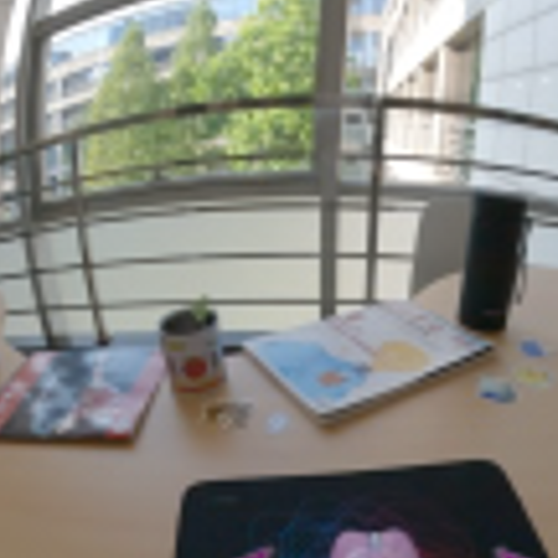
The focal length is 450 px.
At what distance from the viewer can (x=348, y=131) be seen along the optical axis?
5.594 ft

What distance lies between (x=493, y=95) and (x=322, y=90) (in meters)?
0.751

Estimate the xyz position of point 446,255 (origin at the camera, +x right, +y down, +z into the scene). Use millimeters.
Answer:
(502, -85, 1319)

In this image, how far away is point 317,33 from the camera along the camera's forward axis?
5.284 feet

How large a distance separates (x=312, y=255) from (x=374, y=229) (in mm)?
279

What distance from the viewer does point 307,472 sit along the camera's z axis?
15.22 inches

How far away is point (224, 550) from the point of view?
0.308 meters

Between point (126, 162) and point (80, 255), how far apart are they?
471 mm

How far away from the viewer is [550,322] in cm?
66.0

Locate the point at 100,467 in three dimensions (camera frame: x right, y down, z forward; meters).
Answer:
(-0.194, 0.177, 0.413)

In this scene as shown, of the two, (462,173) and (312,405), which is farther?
(462,173)

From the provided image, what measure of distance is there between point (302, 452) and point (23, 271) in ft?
7.415

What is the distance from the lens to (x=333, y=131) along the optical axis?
1.709 metres

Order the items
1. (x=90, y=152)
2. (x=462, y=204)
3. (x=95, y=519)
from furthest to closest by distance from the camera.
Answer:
1. (x=90, y=152)
2. (x=462, y=204)
3. (x=95, y=519)

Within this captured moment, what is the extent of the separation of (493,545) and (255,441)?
25.0 cm

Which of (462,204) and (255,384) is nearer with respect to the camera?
(255,384)

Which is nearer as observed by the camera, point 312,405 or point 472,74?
point 312,405

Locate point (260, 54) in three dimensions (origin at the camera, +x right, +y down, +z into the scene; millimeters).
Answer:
(-125, -932, 1686)

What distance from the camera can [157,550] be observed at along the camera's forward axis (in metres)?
0.313

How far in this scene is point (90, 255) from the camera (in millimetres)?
1994

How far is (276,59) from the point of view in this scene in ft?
5.533

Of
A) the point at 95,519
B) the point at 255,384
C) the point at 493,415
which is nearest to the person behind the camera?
the point at 95,519

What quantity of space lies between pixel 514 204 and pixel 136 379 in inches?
21.87
